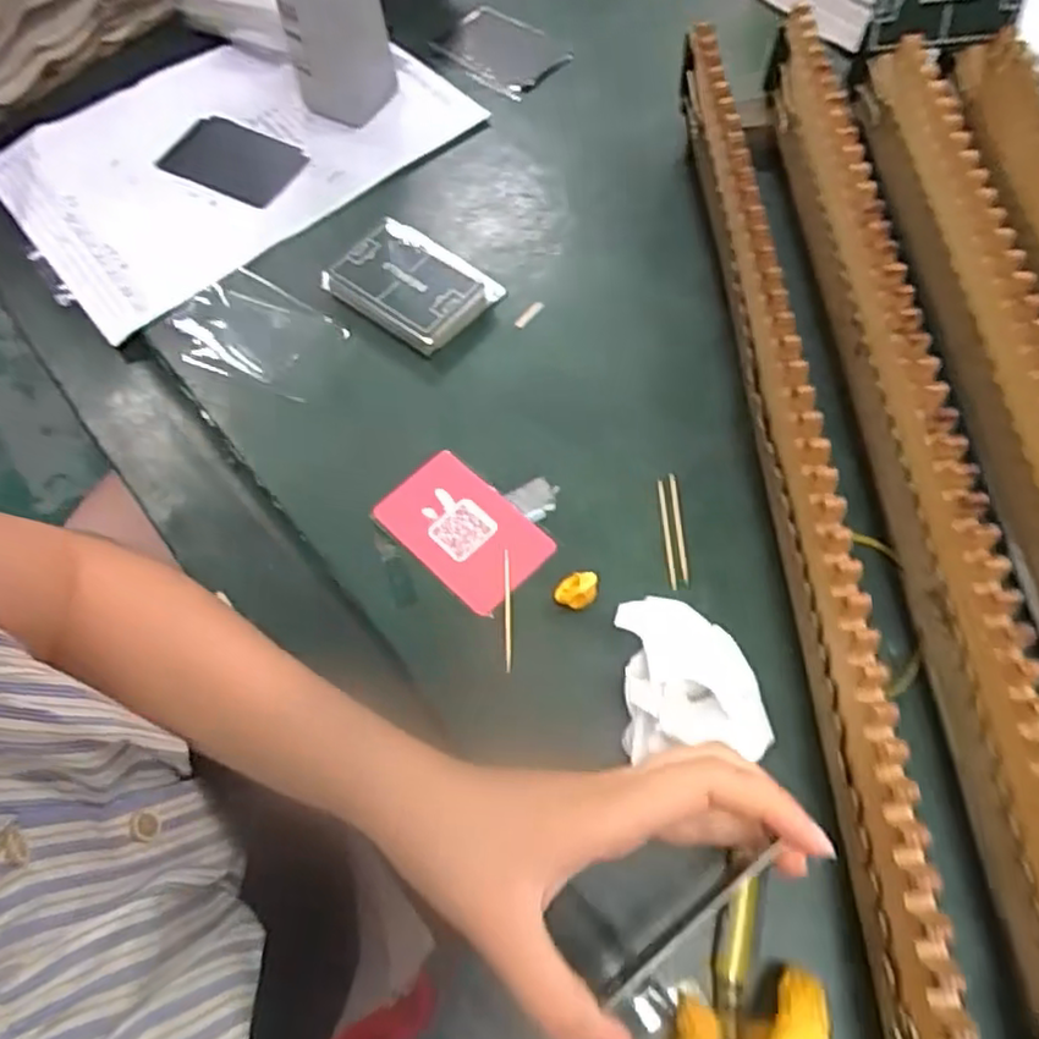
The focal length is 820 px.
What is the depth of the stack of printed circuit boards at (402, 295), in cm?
49.4
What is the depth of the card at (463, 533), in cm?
42.2
